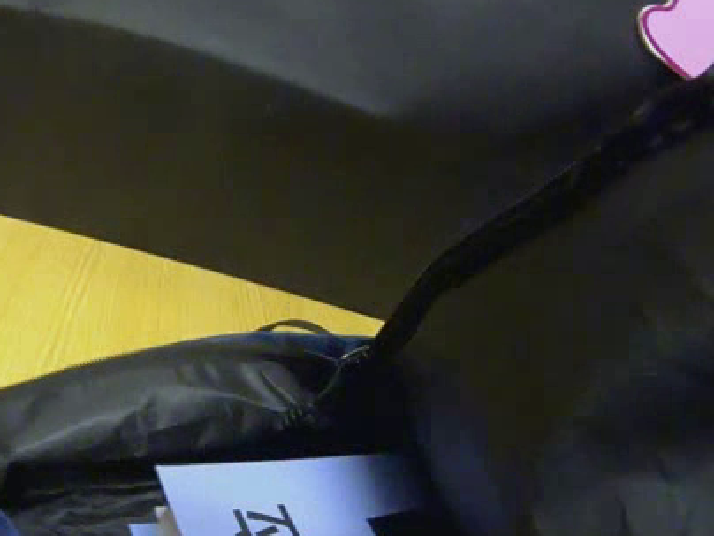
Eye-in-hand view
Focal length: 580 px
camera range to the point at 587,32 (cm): 36.8
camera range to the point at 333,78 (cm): 36.4
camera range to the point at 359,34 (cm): 35.5
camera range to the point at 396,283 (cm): 46.1
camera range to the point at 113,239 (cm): 40.3
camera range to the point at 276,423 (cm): 18.3
